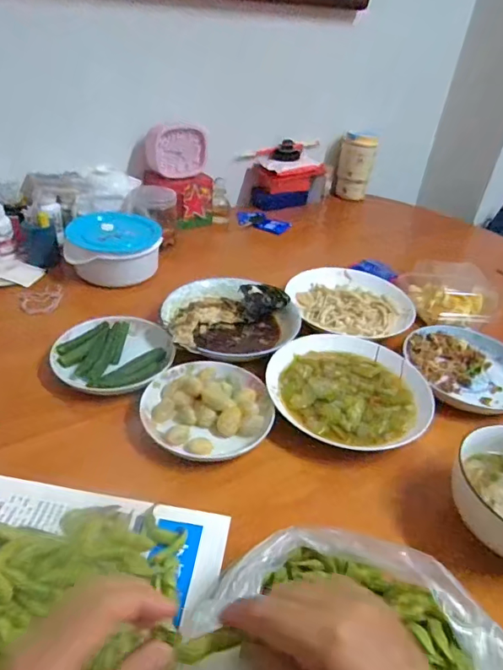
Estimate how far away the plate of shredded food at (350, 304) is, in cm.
78.2
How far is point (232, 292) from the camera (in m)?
0.68
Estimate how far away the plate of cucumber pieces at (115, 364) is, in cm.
64.2
